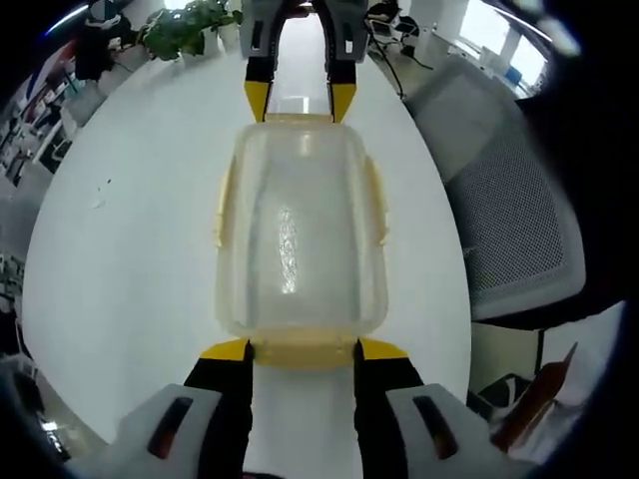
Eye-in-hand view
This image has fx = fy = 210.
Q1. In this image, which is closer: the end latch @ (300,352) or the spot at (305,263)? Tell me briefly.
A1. That's the end latch @ (300,352).

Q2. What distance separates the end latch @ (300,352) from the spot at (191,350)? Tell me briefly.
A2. It's about 14.8 cm.

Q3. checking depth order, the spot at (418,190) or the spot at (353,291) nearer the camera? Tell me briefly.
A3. Pretty sure it's the spot at (353,291).

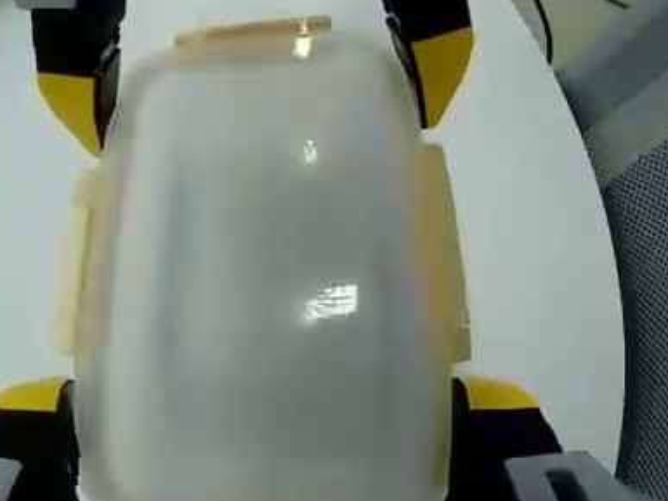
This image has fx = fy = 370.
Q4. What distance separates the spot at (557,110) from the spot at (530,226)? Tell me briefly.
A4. It's about 9.1 cm.

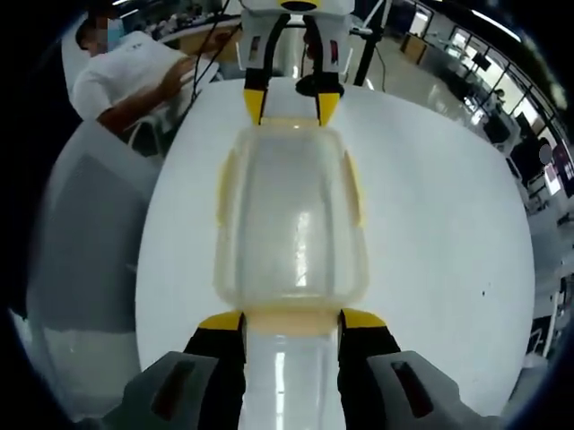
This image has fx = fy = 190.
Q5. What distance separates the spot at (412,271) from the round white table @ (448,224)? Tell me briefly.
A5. It's about 12.8 cm.

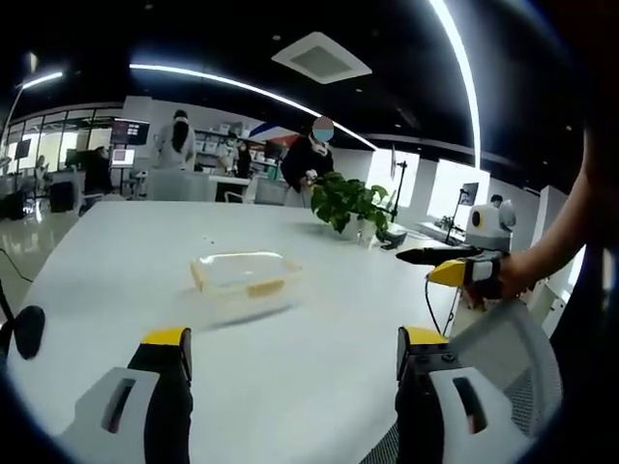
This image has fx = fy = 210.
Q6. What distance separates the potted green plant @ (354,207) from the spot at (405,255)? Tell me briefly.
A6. It's about 55.2 cm.

